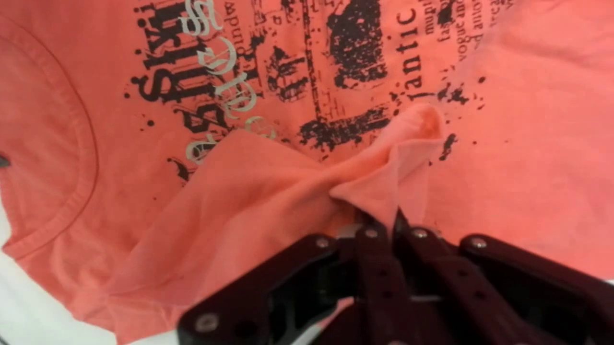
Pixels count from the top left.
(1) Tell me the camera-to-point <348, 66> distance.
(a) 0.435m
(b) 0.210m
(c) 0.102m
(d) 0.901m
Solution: (b)
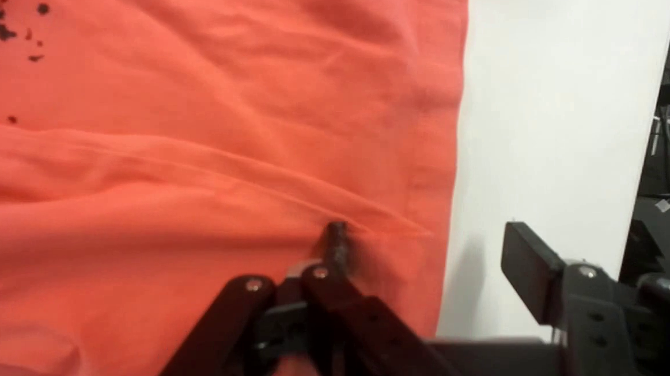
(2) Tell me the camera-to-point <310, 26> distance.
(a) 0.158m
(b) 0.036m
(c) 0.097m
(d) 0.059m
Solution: (a)
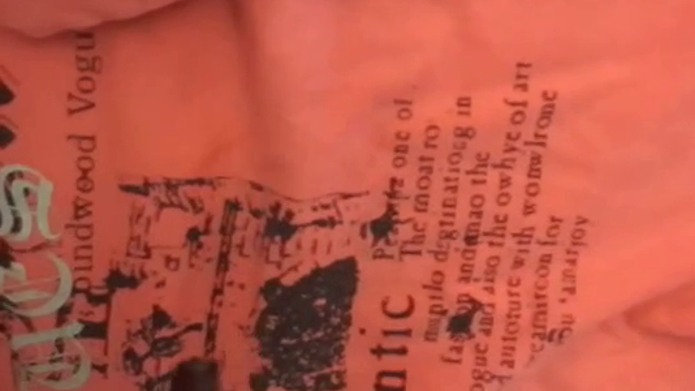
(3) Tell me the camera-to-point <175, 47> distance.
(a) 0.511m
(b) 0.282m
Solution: (b)
